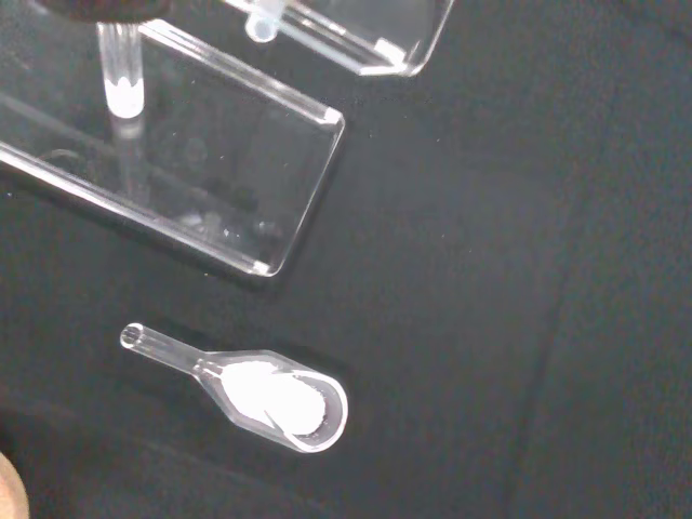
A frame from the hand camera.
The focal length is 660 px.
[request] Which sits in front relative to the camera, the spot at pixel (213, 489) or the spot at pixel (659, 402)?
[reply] The spot at pixel (213, 489) is the nearer one.
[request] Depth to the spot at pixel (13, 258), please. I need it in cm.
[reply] About 29.3 centimeters.
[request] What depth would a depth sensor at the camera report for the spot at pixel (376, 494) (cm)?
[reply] Maybe 31.4 centimeters.
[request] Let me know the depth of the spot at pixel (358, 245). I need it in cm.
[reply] 34.0 centimeters, roughly.
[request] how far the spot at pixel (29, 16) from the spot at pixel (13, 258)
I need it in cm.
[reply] Roughly 11.9 centimeters in a straight line.
